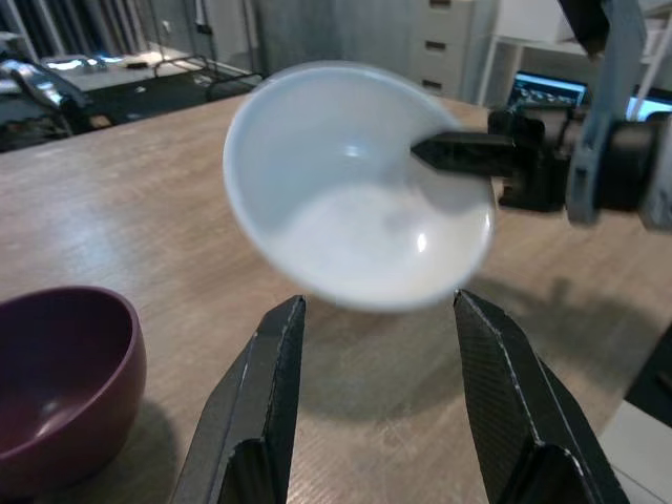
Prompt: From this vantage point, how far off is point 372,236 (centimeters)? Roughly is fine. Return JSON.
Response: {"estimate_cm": 27}

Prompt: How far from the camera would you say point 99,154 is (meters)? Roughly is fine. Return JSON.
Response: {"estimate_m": 0.54}

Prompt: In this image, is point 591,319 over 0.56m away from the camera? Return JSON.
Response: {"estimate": false}

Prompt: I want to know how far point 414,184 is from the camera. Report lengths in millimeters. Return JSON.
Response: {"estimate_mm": 285}

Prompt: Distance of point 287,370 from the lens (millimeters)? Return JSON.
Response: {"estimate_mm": 80}

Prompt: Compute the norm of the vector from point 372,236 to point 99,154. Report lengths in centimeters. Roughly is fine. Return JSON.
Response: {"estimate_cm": 44}

